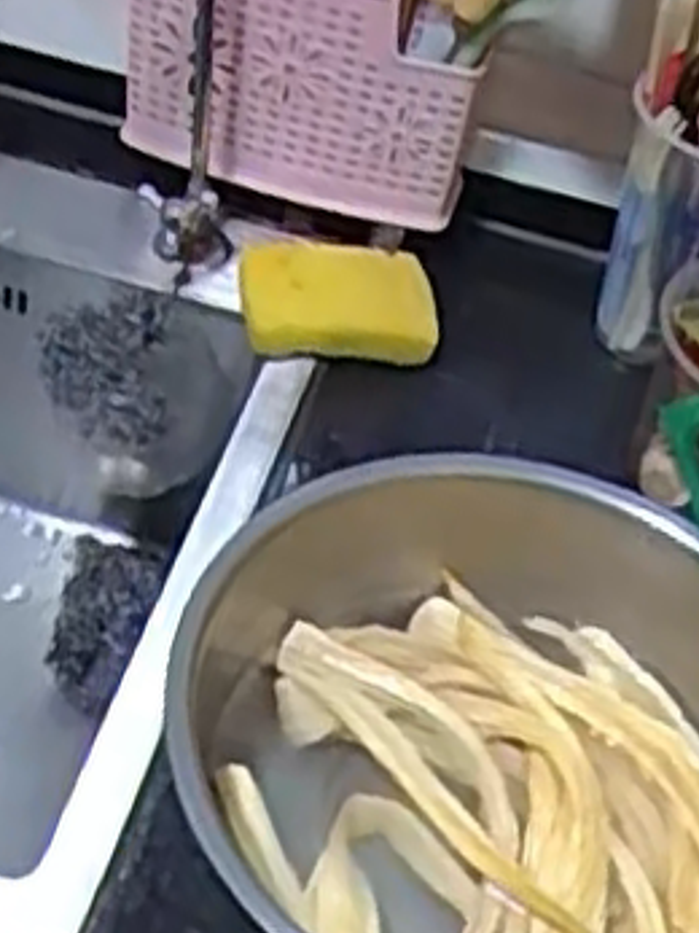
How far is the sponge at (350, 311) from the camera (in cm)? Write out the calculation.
Endpoints: (238, 293), (437, 306)
Physical size ~ 10.4 cm
Apparent size = sqrt((437 - 238)**2 + (306 - 293)**2) = 199 px
Focal length ~ 1620 px
Depth = focal length * physical size / apparent size = 1620 * 10.4 / 199 = 84.7 cm
